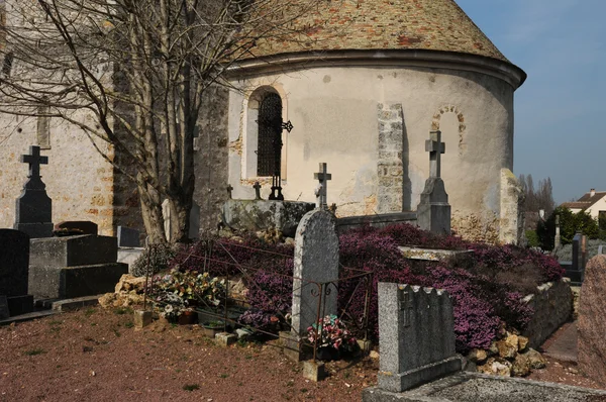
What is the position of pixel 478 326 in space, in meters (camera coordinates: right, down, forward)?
(2.14, 1.53, 7.20)

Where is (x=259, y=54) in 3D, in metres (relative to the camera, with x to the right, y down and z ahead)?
(-1.23, -4.11, 16.52)

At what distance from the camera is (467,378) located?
17.0 feet

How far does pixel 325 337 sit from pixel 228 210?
5.15 metres

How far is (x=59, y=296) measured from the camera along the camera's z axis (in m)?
8.83

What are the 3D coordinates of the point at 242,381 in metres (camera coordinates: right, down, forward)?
(-0.58, 1.75, 5.73)

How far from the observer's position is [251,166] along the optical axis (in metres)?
17.3

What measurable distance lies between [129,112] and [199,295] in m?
8.44

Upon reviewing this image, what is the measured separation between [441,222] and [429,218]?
0.42 metres

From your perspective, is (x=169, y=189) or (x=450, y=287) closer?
(x=450, y=287)

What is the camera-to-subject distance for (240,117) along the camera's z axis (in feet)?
57.0

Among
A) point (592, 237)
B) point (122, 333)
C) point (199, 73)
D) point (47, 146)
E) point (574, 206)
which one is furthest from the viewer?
point (574, 206)

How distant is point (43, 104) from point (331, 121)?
845 cm

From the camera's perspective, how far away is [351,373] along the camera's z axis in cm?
606

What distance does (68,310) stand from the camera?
8.30 m

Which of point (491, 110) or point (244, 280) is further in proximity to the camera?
point (491, 110)

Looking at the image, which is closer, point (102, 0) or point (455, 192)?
point (102, 0)

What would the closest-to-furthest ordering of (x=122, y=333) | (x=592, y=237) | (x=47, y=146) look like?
(x=122, y=333), (x=47, y=146), (x=592, y=237)

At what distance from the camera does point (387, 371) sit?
489 cm

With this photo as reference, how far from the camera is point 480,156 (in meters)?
16.2

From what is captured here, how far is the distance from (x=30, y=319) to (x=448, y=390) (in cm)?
567

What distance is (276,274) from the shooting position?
7004 mm

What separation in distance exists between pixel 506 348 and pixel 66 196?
11845 mm
